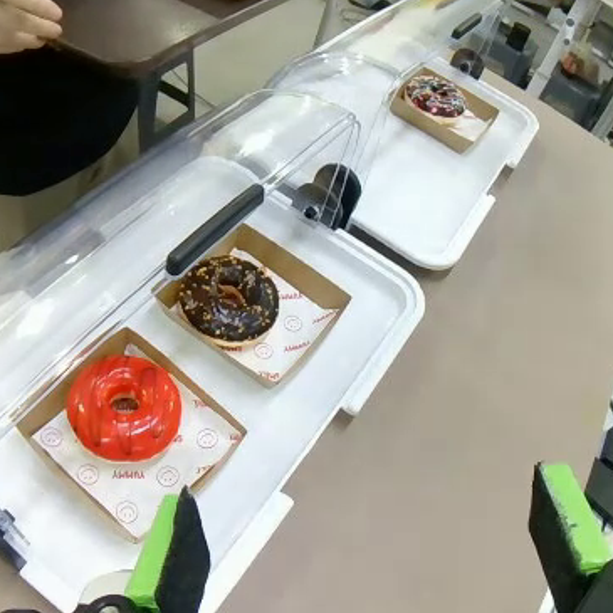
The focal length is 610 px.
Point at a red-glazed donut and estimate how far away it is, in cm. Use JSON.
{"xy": [123, 403], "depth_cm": 49.8}
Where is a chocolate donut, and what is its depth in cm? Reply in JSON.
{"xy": [229, 296], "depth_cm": 59.1}
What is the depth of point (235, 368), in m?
0.572
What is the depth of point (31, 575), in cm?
38.7
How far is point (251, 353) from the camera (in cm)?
58.6
